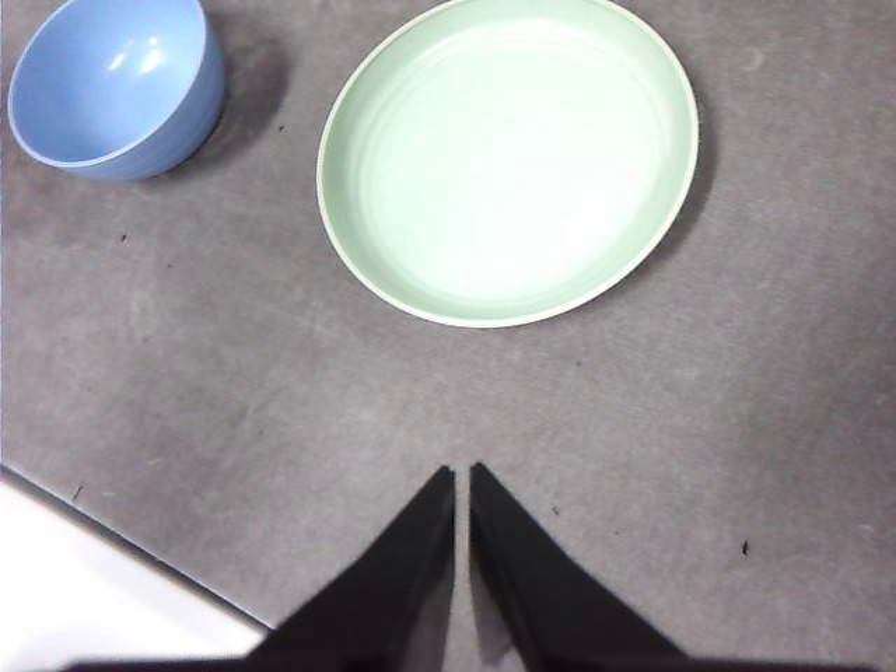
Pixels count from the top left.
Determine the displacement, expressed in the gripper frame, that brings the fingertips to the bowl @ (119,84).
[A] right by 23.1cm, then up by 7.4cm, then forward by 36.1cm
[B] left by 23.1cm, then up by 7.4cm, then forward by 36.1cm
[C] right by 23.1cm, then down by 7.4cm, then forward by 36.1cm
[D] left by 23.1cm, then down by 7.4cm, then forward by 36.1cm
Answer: [B] left by 23.1cm, then up by 7.4cm, then forward by 36.1cm
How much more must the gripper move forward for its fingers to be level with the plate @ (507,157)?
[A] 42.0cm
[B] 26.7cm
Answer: [B] 26.7cm
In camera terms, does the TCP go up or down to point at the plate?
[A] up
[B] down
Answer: [A] up
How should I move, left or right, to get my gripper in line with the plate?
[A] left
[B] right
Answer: [B] right
